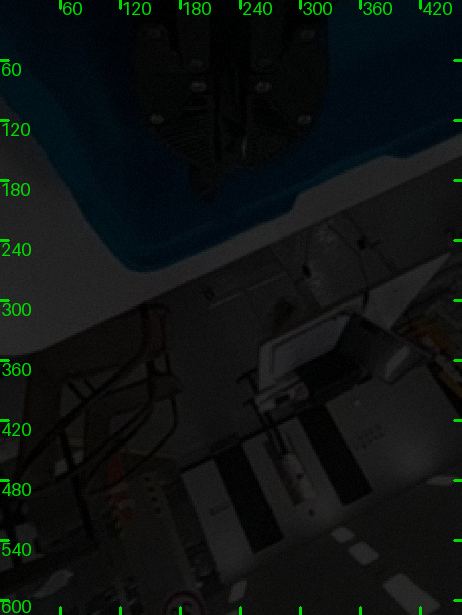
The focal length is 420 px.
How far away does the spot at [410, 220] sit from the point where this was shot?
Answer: Roughly 2.87 m from the viewpoint.
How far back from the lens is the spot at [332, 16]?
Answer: That's 0.26 m.
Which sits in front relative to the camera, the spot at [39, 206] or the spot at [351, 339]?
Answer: The spot at [39, 206] is the nearer one.
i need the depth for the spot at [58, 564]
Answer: Roughly 1.39 m from the viewpoint.
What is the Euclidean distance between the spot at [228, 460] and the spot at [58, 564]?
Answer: Around 9.04 m, point to point.
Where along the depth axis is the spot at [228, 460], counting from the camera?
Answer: Approximately 9.97 m.
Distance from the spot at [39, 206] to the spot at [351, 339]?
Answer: approx 1.12 m
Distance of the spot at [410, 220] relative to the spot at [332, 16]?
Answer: 2.90 m or so.
